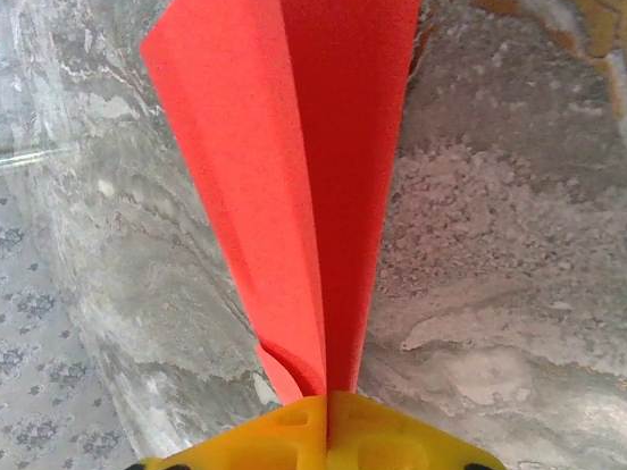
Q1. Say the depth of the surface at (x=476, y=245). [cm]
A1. Maybe 10.2 centimeters.

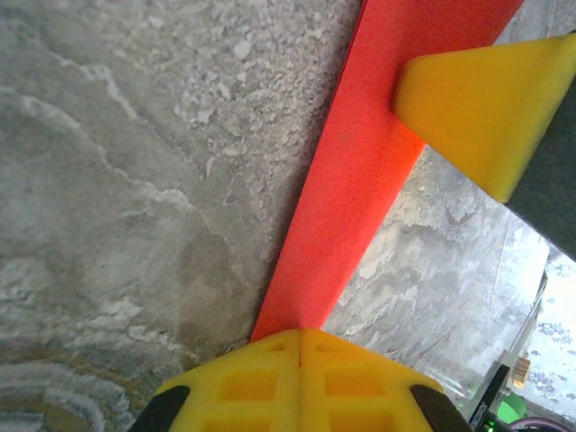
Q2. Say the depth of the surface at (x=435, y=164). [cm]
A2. Maybe 13.2 centimeters.

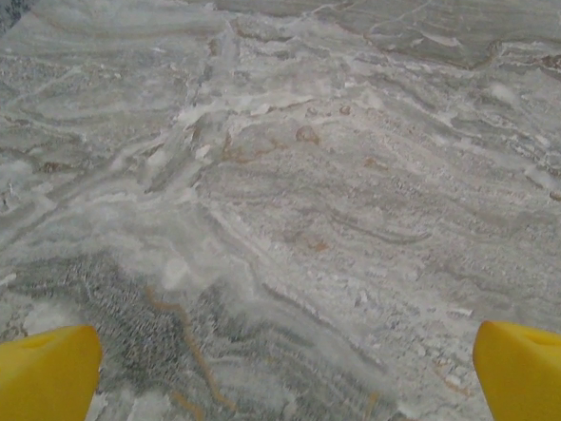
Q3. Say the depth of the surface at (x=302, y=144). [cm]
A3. Maybe 21.6 centimeters.

